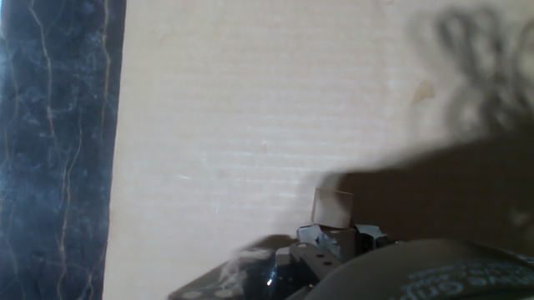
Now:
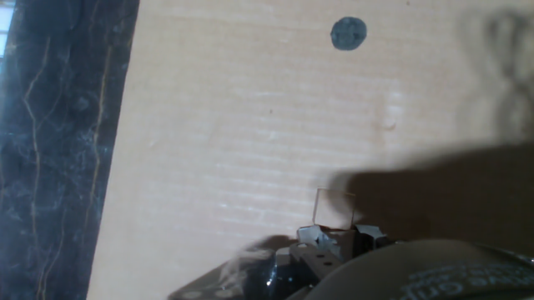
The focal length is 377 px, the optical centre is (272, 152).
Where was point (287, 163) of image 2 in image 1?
[293, 45]
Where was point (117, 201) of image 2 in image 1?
[131, 95]
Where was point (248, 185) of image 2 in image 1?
[257, 69]
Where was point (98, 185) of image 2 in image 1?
[112, 83]
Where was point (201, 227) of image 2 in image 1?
[216, 112]
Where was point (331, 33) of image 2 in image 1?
out of view
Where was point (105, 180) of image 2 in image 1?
[118, 78]
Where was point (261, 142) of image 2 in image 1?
[266, 28]
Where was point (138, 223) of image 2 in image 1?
[154, 114]
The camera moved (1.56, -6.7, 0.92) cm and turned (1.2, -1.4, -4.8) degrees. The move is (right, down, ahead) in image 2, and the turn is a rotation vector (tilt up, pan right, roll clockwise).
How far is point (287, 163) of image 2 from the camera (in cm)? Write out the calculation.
Match in image 1: (293, 45)
Lens distortion: small
Without the rotation = (293, 45) rotated by (-1.2, 1.4, 4.8) degrees = (311, 56)
Parallax in y = 56 − 163 = -107 px
Pixels from centre = 56 − 152 = -96 px
Depth = (focal length × move down − pixels from centre × move ahead) ÷ parallax = (377 × (-6.7) − (-96) × 0.92) ÷ (-107) = (-2525.9 − (-88.32)) ÷ (-107) = -2437.58 ÷ (-107) = 22.8 cm
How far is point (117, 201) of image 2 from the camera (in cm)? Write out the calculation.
Match in image 1: (131, 95)
Lens distortion: small
Without the rotation = (131, 95) rotated by (-1.2, 1.4, 4.8) degrees = (147, 92)
Parallax in y = 92 − 201 = -109 px
Pixels from centre = 92 − 152 = -60 px
Depth = (focal length × move down − pixels from centre × move ahead) ÷ parallax = (377 × (-6.7) − (-60) × 0.92) ÷ (-109) = (-2525.9 − (-55.2)) ÷ (-109) = -2470.7 ÷ (-109) = 22.7 cm
